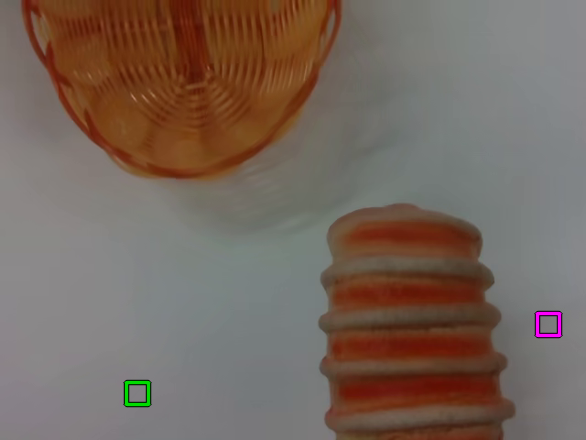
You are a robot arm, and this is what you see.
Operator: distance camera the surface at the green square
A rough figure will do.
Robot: about 0.25 meters
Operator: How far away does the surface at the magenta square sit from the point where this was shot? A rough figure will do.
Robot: about 0.27 meters
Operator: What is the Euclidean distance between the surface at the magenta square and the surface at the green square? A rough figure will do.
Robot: about 0.20 meters
